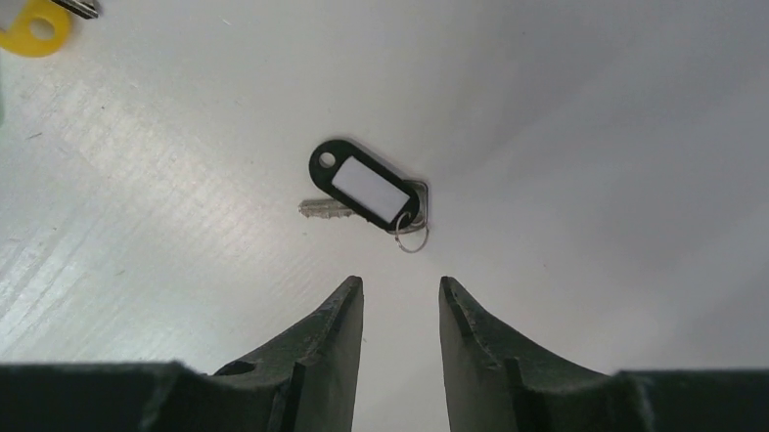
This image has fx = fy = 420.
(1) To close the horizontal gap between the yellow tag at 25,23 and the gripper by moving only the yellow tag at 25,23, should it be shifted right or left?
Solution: right
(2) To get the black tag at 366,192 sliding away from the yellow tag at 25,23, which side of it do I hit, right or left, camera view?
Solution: left
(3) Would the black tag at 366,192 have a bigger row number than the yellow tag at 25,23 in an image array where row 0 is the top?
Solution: yes
